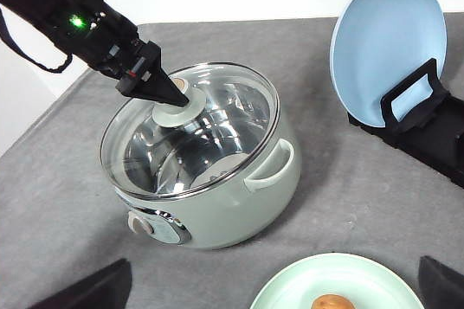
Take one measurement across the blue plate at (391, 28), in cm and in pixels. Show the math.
True size: about 18.8 cm
Edges: (337, 91), (435, 0)
Size in pixels = sqrt((435 - 337)^2 + (91 - 0)^2) = 134 px
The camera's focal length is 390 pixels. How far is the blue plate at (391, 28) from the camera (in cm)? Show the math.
Depth = focal length * true size / size in pixels = 390 * 18.8 / 134 = 54.7 cm
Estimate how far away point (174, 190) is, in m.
0.576
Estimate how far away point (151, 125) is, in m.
0.557
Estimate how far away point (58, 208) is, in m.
0.686
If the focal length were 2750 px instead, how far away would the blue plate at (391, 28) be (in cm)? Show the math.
Depth = focal length * true size / size in pixels = 2750 * 18.8 / 134 = 385.8 cm
